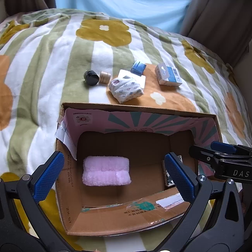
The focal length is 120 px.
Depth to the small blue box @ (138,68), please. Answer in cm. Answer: Approximately 31.9 cm.
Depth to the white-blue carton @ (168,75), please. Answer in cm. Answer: Approximately 32.9 cm.
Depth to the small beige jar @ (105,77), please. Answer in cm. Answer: Approximately 30.0 cm.
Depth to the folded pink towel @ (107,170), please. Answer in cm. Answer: Approximately 18.6 cm.
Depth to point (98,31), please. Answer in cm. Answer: Approximately 38.9 cm.
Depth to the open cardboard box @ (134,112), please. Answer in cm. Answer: Approximately 17.5 cm.
